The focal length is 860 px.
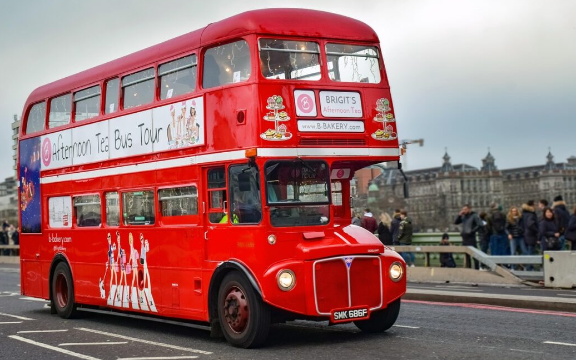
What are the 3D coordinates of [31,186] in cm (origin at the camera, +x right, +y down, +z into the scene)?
(-500, 14, 1670)

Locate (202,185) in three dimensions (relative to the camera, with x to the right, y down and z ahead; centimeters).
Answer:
(-115, 8, 1150)

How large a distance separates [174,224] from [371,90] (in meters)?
3.41

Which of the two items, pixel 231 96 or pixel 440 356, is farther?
pixel 231 96

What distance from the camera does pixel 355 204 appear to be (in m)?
12.3

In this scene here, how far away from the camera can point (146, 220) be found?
42.7 ft

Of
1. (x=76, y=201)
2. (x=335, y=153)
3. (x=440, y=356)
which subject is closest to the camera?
(x=440, y=356)

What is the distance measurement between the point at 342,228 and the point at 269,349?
180 cm

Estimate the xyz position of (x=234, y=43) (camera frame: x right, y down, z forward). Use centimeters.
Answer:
(-69, -176, 1108)

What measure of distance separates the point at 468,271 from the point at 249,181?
38.2 ft

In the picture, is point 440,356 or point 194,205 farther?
point 194,205

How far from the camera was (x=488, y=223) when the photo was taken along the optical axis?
22.7 meters

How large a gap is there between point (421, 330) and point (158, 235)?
13.3 ft

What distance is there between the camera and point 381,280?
10.7m

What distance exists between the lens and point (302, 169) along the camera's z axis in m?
10.7

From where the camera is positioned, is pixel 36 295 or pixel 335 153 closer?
pixel 335 153

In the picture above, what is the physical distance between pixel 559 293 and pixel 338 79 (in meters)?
8.71

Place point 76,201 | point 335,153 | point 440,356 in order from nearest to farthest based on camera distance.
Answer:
point 440,356, point 335,153, point 76,201

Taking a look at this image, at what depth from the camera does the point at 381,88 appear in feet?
37.6

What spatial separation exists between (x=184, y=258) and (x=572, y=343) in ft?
17.1

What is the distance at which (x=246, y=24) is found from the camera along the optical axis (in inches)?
428

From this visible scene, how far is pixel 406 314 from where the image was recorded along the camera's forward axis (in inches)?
551

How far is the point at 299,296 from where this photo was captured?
1015 cm
